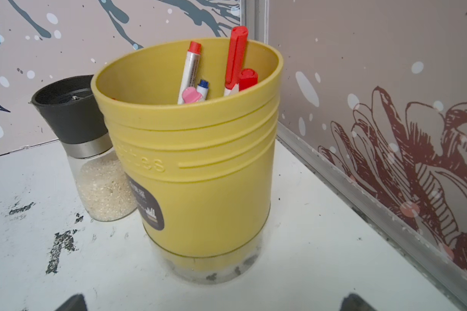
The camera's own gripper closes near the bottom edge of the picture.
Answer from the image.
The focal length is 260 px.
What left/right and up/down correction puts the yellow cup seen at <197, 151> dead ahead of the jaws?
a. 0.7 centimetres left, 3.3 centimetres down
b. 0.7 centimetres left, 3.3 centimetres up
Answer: b. 0.7 centimetres left, 3.3 centimetres up
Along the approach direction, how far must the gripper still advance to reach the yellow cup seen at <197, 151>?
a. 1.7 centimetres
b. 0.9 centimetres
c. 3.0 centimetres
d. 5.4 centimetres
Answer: d. 5.4 centimetres
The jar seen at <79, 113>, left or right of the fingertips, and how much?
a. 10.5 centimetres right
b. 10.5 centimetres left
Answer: b. 10.5 centimetres left
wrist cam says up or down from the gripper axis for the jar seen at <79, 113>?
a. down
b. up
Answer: b. up
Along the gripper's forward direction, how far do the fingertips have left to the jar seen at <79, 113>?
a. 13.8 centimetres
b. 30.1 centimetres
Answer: a. 13.8 centimetres
